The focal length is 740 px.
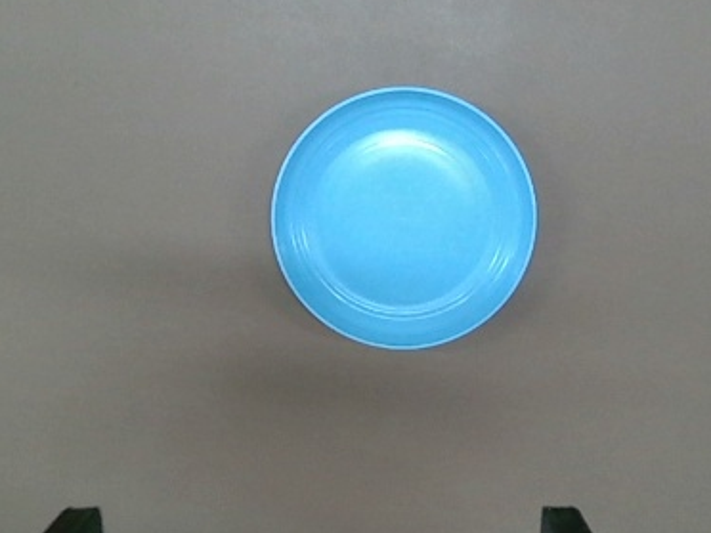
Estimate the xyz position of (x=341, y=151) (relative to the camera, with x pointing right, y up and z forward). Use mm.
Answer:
(-11, 86, 555)

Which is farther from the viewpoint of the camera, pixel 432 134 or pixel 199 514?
pixel 199 514

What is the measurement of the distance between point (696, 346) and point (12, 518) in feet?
1.914

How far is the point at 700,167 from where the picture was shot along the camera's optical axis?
563mm

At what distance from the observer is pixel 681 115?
1.823 feet

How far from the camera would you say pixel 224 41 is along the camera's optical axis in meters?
0.552

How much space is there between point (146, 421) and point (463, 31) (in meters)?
0.399

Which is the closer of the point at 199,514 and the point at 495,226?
the point at 495,226

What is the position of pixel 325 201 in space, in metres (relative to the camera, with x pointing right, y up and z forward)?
(-0.022, 0.050, 0.563)

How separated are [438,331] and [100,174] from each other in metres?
0.288

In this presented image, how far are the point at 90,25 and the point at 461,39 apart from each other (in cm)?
27.8

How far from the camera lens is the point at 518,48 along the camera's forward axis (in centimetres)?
54.8

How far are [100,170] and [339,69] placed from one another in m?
0.200

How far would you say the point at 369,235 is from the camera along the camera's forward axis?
0.571 metres

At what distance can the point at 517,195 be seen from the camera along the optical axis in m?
0.554

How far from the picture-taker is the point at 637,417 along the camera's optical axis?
60.3cm

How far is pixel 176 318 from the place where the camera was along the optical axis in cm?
59.5

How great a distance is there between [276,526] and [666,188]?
419 millimetres

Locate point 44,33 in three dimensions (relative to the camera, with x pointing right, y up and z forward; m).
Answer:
(-0.233, 0.176, 0.554)

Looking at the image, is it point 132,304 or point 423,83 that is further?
point 132,304

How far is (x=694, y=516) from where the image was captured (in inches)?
24.37
